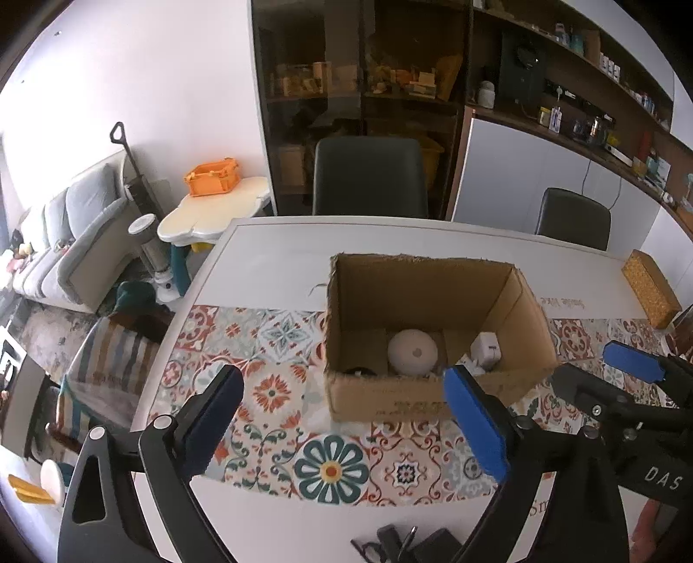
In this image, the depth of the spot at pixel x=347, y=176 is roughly 835 millimetres.
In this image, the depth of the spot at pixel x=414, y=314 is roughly 364 millimetres.
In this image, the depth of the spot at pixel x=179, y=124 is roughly 1159 millimetres.
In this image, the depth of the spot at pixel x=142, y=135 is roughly 1166 millimetres.
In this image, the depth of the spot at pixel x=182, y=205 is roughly 1269 millimetres.
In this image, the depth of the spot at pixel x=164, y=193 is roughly 1511 millimetres.
